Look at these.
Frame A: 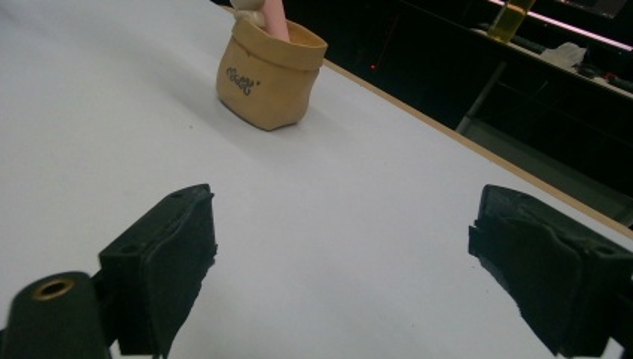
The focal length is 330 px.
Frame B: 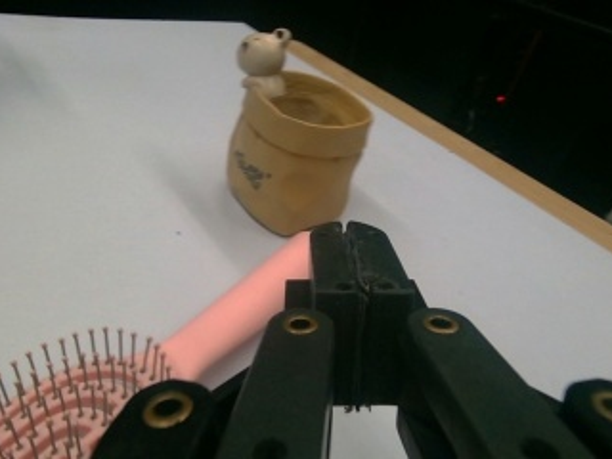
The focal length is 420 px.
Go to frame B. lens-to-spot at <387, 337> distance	76 millimetres.
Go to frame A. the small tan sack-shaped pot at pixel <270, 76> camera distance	253 millimetres.
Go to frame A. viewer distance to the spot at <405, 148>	343 millimetres.
